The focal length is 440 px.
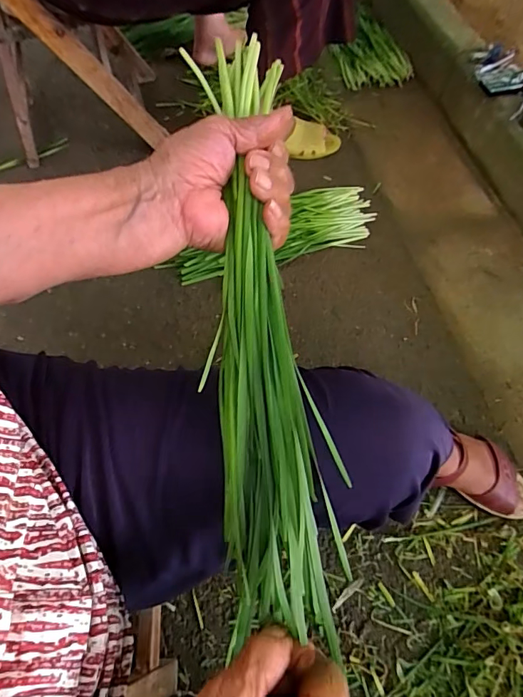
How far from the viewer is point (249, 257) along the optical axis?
0.294 meters

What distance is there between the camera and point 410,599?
0.623 m

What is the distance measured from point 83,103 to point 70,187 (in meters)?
1.020

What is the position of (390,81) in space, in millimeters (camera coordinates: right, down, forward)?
(368, -760, 1258)

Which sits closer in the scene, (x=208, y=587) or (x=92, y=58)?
(x=208, y=587)

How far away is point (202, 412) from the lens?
30.5 centimetres

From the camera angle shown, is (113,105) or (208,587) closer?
(208,587)

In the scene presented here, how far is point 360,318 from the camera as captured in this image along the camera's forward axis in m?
0.858

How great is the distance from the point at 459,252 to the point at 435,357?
0.266m

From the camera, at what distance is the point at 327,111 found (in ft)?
3.903

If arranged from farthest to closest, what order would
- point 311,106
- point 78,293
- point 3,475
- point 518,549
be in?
point 311,106 > point 78,293 > point 518,549 > point 3,475

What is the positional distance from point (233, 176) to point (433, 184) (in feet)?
2.858

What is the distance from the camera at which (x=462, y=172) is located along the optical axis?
1054mm

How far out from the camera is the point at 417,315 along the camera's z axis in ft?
2.824

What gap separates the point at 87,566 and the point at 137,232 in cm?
20.1

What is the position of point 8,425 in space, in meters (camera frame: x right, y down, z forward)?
(-0.137, 0.041, 0.239)

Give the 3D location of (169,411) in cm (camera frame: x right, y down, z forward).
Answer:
(-6.3, 4.3, 30.2)

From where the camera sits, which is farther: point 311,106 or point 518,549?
point 311,106

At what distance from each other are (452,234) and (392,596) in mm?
724

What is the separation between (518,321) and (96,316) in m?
0.822

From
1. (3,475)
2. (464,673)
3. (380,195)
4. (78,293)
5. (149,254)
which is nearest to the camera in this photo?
(3,475)

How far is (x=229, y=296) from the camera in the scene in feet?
0.942

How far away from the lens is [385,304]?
86.4 centimetres
